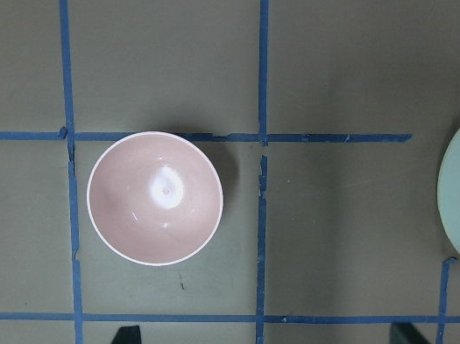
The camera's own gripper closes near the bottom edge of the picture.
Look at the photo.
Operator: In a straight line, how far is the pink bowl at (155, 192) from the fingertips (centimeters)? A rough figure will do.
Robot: 37cm
